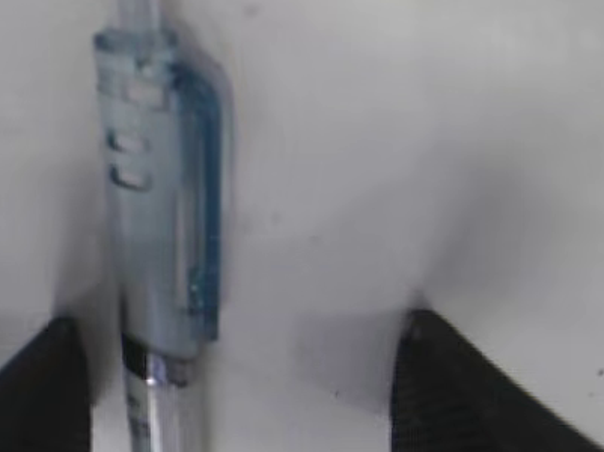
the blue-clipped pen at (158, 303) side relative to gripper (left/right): left
